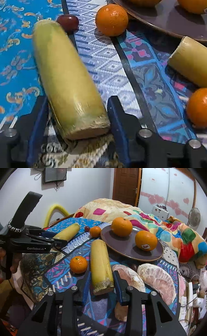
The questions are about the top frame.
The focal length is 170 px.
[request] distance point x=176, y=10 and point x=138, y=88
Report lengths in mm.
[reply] The distance is about 154 mm.
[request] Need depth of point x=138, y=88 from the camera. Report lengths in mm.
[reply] The depth is 153 mm.
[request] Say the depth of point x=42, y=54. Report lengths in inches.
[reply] I'd estimate 5 in.
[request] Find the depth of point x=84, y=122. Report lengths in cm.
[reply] 10 cm or so.
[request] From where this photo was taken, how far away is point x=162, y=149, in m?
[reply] 0.07 m, roughly.
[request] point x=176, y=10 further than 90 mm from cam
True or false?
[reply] true
